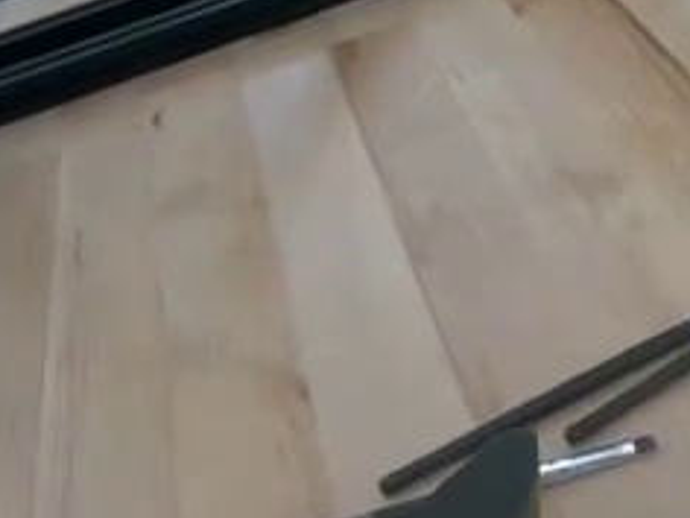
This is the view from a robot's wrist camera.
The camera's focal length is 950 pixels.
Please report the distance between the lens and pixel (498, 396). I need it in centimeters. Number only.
28.7
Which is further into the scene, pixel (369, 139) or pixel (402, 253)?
pixel (369, 139)
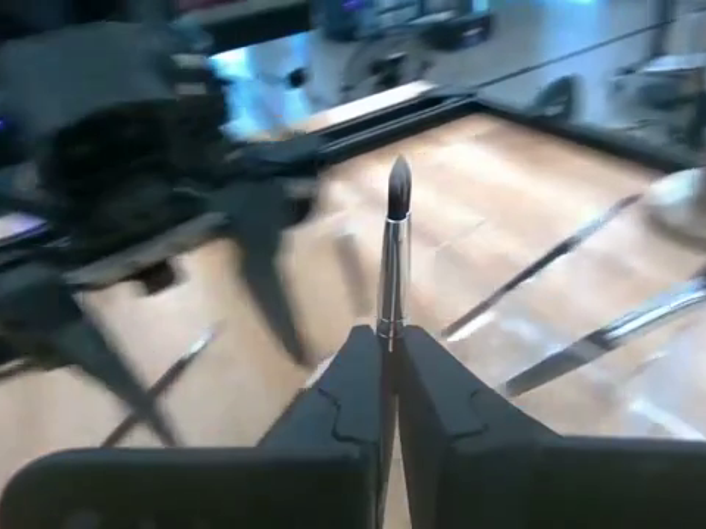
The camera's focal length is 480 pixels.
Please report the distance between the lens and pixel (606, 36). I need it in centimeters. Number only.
361.3
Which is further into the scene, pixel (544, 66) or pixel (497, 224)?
pixel (544, 66)
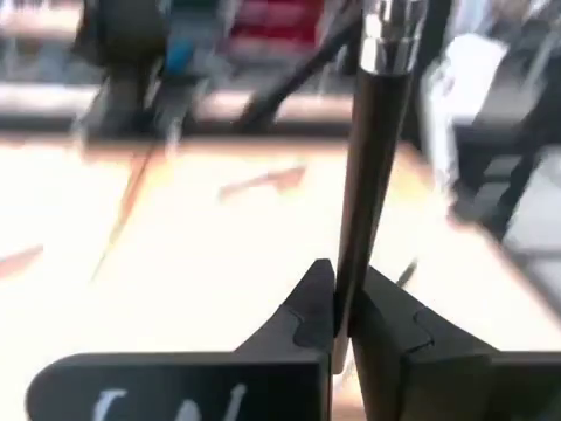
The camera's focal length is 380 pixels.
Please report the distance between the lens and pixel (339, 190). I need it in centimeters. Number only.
40.4
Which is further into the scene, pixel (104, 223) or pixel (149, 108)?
pixel (149, 108)
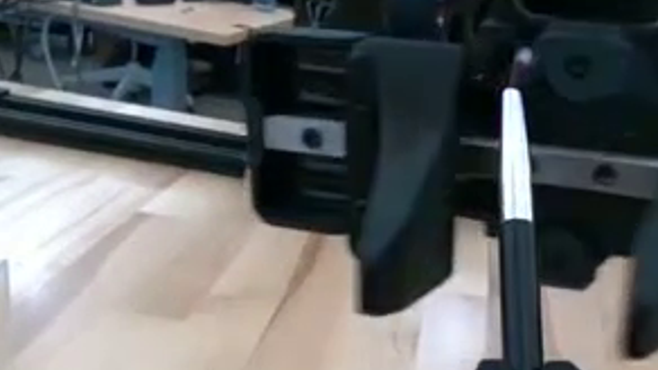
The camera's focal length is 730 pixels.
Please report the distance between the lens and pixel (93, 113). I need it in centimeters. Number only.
77.5
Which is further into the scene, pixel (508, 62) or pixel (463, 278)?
pixel (463, 278)
